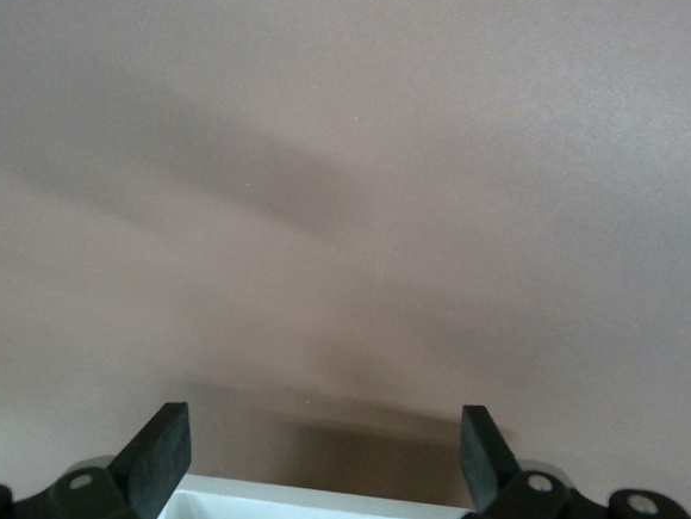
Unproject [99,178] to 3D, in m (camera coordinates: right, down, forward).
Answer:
(-0.148, -0.049, 0.278)

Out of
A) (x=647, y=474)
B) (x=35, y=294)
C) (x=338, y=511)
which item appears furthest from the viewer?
(x=647, y=474)

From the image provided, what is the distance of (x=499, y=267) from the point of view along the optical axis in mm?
282

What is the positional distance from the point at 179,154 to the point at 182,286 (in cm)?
8.9

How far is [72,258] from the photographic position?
0.997ft

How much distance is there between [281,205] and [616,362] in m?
0.244

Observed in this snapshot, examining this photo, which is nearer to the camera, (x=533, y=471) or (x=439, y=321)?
(x=533, y=471)

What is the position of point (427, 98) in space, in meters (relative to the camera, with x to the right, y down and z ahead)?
(0.043, -0.085, 0.243)

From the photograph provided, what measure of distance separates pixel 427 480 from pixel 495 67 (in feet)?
1.012

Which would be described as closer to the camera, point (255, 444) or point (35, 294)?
point (35, 294)

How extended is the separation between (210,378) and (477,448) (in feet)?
0.829

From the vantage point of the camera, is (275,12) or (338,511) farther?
(338,511)

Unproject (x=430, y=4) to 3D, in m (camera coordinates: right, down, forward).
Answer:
(0.042, -0.125, 0.223)

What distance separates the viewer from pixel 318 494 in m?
0.268

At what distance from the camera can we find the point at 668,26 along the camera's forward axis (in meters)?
0.217

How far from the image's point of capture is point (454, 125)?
24.8 cm

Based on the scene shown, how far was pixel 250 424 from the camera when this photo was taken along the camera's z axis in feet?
1.172

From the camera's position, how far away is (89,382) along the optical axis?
35.1 cm

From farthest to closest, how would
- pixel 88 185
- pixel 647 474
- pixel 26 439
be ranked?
pixel 26 439
pixel 647 474
pixel 88 185

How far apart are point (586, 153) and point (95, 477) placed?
0.259 metres

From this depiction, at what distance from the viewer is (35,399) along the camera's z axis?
36.3 cm

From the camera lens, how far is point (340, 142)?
0.842ft

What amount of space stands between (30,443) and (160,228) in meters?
0.245
